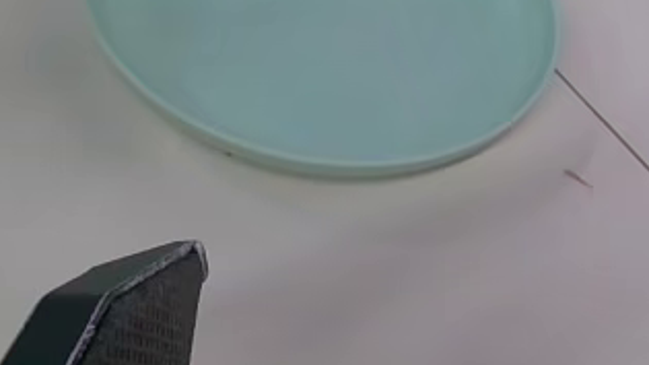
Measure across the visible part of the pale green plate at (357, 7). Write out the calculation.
True span ≈ 20.0 cm
Endpoints: (91, 7), (553, 7)
Span in the image = 553 − 91 = 462 px
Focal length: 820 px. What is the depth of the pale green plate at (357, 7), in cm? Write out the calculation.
Distance from the camera = focal length × true span ÷ span in the image = 820 × 20.0 ÷ 462 = 35.5 cm
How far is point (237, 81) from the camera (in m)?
0.314
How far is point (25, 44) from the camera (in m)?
0.305
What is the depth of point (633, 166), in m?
0.341
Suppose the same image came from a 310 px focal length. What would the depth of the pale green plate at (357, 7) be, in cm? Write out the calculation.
Distance from the camera = focal length × true span ÷ span in the image = 310 × 20.0 ÷ 462 = 13.4 cm
